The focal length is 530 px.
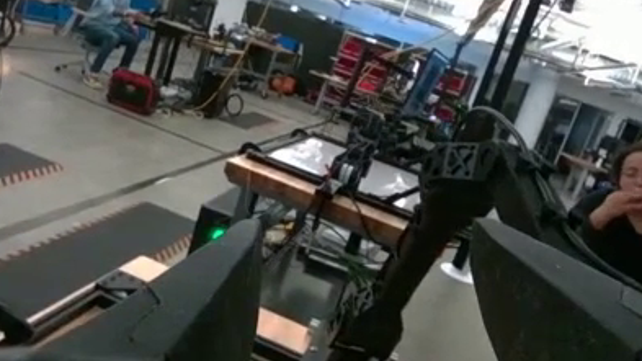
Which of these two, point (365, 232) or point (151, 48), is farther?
point (151, 48)

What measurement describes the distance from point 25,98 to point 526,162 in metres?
4.924

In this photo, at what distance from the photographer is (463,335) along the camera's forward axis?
294.6cm

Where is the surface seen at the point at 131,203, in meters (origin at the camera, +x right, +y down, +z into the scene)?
(-1.156, 0.137, 3.244)

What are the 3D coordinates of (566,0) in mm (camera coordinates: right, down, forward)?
(2275, -1668, 4782)

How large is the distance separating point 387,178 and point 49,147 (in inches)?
104.07

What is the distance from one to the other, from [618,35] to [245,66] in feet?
12.006

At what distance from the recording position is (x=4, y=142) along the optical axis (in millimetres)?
3497

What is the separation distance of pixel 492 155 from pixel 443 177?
70 millimetres

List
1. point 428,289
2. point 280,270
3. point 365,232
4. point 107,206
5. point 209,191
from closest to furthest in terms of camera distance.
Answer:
point 365,232
point 280,270
point 107,206
point 428,289
point 209,191

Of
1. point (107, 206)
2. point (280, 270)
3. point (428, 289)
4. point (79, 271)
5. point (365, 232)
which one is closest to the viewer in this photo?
point (365, 232)

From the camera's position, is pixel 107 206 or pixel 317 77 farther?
pixel 317 77

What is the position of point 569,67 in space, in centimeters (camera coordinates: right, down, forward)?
(235.1, -106.8, 491.6)

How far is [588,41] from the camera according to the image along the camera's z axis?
4803 mm

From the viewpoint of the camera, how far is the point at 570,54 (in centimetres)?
490.6

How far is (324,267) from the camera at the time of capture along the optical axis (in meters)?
2.924

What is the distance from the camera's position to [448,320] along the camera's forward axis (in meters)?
3.068

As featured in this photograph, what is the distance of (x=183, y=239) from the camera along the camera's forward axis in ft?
9.942

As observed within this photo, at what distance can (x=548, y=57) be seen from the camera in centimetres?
496.3

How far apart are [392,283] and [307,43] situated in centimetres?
516.3

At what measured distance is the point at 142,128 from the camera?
481.6cm

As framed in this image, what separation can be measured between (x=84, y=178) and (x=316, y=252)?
1.630 meters

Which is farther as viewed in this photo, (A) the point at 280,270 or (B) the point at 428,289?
(B) the point at 428,289
